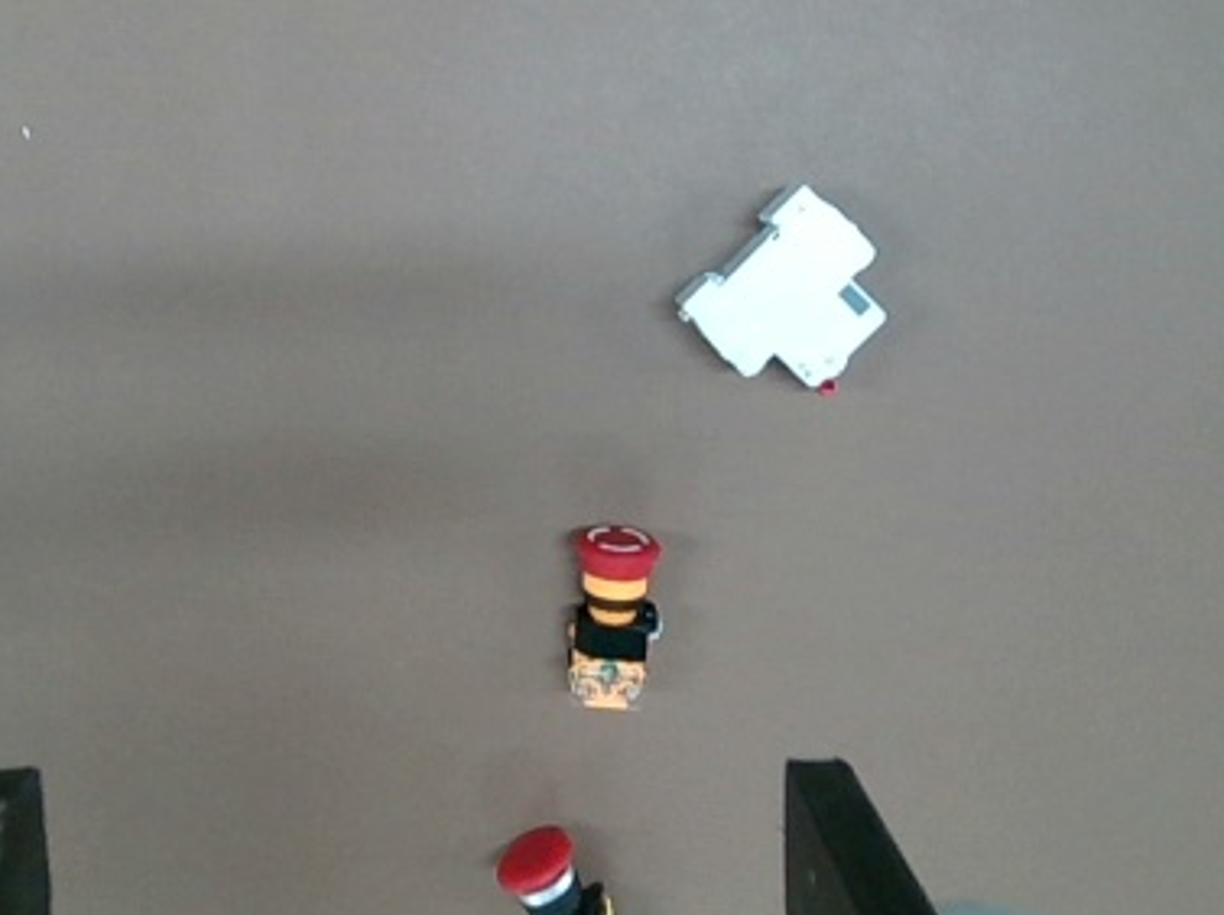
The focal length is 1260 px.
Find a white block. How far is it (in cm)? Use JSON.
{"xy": [790, 290], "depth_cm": 53.2}
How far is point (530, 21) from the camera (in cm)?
55.6
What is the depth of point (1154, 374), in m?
0.563
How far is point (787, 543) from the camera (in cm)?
58.0
